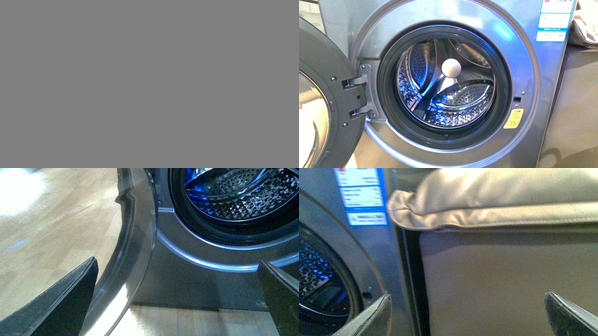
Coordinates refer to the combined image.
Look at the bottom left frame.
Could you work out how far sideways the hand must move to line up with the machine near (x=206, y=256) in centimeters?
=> Right by 12.0 centimetres
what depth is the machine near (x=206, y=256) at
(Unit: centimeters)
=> 52.0 centimetres
